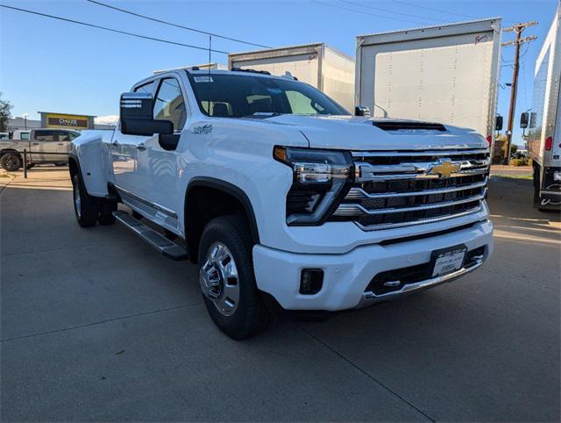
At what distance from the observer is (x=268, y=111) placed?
3.87 metres

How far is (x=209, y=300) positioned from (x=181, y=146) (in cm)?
126

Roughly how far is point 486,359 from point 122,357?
2438 millimetres

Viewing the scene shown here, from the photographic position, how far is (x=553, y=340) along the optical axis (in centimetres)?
323

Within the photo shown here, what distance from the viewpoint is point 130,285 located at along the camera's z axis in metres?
4.31

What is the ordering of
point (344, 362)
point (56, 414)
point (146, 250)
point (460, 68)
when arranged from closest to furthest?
point (56, 414), point (344, 362), point (146, 250), point (460, 68)

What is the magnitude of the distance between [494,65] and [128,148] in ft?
21.3

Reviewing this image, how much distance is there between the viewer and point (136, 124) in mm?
3516

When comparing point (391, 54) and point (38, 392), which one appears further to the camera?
point (391, 54)

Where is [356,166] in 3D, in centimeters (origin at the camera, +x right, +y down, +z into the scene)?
(42, -25, 245)

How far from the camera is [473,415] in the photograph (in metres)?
2.38

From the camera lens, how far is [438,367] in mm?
2855

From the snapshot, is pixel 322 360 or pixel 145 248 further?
pixel 145 248

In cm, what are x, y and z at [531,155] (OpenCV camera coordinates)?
(597, -132, 1050)

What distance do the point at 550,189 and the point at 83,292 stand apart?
22.2 feet

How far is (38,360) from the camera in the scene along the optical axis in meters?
2.90

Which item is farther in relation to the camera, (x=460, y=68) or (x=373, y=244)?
(x=460, y=68)

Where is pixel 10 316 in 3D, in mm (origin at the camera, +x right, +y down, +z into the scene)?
(-2179, 844, 3561)

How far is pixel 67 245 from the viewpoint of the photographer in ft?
19.2

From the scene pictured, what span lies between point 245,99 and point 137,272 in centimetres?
221

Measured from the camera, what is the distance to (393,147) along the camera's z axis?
8.36 feet

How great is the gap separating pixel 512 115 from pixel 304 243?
1428 inches

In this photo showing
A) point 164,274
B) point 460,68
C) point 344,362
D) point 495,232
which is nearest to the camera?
point 344,362
